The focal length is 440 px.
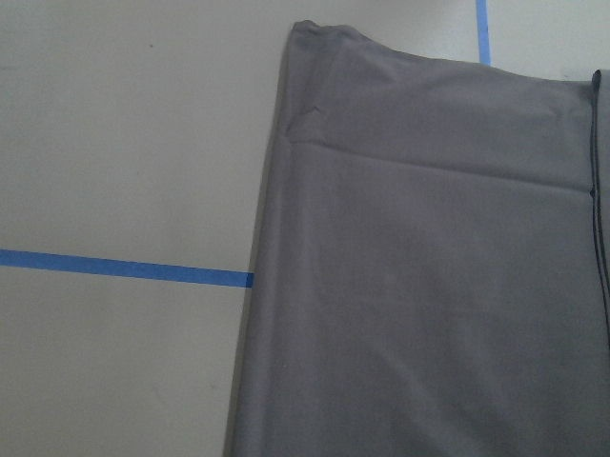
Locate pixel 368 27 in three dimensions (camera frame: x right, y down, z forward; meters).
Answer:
(0.052, -0.170, 0.369)

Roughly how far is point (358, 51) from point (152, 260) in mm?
230

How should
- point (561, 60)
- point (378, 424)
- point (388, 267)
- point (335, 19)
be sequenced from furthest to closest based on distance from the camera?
point (561, 60)
point (335, 19)
point (388, 267)
point (378, 424)

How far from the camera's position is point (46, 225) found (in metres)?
0.28

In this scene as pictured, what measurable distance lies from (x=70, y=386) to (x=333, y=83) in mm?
276

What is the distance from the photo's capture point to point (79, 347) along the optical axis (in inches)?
10.54

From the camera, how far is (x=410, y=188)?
0.33m

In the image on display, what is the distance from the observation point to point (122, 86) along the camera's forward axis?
1.040 ft

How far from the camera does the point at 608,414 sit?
30.9 cm

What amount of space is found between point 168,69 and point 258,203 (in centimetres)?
12.2

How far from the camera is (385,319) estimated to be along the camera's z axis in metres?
0.30

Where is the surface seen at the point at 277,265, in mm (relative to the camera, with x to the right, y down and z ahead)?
(-19, 23, 300)

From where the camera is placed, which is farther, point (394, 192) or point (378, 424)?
point (394, 192)

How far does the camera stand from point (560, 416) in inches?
11.95

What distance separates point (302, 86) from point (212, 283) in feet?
0.54

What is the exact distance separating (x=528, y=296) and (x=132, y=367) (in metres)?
0.28

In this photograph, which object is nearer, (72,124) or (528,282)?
(72,124)

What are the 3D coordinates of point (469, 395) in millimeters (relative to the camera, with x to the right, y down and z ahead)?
(110, 111, 298)

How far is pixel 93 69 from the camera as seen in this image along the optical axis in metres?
0.32

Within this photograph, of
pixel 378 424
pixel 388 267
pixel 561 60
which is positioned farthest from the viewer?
pixel 561 60

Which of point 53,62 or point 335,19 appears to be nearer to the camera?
point 53,62

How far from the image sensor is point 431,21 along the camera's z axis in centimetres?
38.2

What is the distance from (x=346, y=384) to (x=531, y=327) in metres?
0.14
